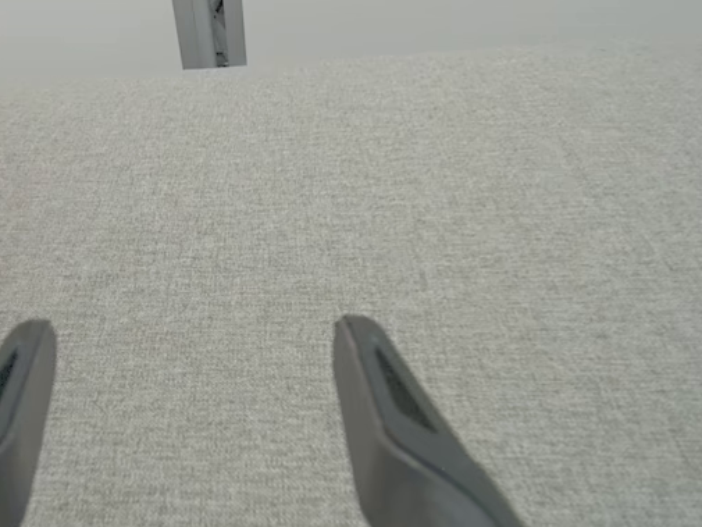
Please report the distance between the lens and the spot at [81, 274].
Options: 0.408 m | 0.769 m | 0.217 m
0.217 m
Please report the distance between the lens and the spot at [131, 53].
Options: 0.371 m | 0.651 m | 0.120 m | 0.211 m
0.651 m
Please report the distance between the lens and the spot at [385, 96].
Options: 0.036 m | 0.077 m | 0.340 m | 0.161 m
0.340 m
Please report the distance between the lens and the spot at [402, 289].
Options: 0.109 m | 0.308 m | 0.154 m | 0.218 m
0.218 m
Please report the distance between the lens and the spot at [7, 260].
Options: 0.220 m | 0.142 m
0.220 m
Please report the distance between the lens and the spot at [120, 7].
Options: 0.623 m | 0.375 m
0.623 m
